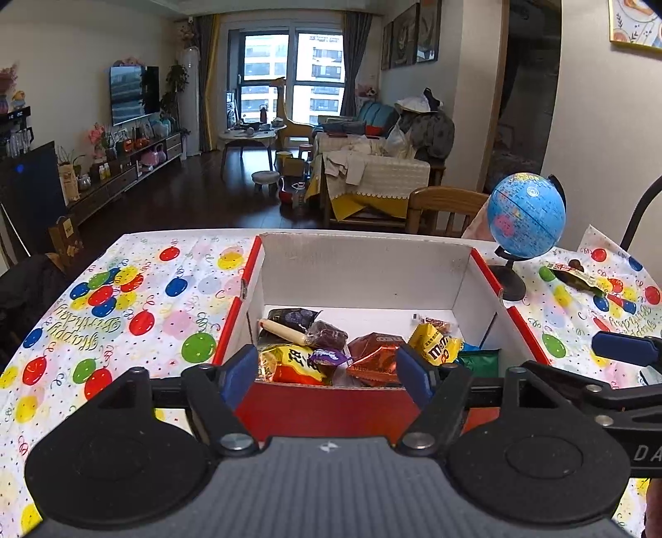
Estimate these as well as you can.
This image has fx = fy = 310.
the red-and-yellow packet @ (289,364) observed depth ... 25 cm
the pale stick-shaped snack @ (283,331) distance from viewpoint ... 31 cm
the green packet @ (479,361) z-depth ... 28 cm
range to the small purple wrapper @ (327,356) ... 27 cm
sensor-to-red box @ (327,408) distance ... 21 cm
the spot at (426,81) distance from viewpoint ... 213 cm
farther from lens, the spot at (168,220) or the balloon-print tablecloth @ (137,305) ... the spot at (168,220)
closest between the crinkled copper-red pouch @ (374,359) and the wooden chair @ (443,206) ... the crinkled copper-red pouch
